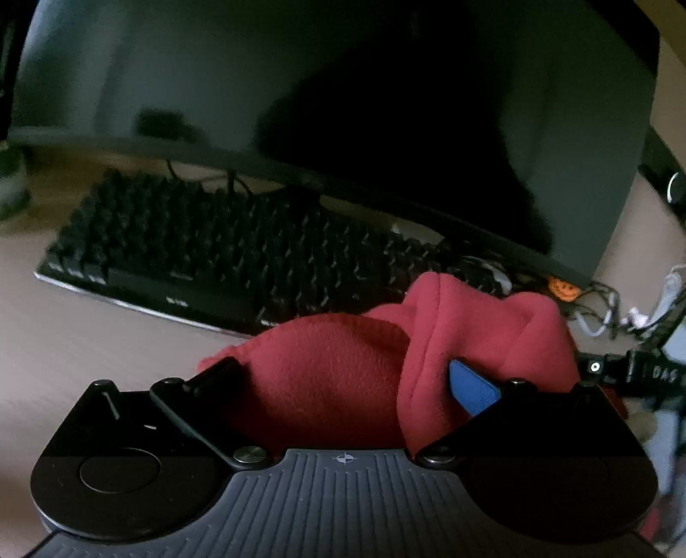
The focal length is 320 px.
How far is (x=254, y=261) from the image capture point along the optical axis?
0.784 ft

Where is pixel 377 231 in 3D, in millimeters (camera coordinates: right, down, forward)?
(30, -46, 303)

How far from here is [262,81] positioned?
0.633 feet

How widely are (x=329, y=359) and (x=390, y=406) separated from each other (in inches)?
1.31

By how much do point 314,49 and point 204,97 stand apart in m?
0.087

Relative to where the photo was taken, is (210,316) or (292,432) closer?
(292,432)

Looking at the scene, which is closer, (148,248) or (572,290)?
(148,248)

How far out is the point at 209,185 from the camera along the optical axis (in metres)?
0.289

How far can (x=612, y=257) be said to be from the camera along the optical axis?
409 mm

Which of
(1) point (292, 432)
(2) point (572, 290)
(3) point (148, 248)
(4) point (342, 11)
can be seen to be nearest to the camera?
(1) point (292, 432)

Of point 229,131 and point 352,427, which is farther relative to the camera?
point 229,131

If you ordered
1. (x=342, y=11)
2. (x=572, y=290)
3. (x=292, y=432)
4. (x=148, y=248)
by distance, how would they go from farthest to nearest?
(x=572, y=290) > (x=148, y=248) > (x=342, y=11) > (x=292, y=432)

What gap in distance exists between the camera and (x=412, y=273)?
284 mm

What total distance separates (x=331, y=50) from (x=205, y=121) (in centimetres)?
10.5

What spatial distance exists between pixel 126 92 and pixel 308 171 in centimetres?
16.7

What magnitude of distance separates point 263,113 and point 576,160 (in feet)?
0.929

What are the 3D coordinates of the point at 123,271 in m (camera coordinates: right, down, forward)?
(-0.161, -0.006, 0.194)

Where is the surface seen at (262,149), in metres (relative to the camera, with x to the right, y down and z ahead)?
(-0.062, -0.097, 0.222)

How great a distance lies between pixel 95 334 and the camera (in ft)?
0.562

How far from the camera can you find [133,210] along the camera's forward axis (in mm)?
225

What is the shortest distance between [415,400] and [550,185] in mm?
248

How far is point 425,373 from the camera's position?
0.131 metres

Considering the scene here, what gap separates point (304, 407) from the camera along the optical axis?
0.119 meters
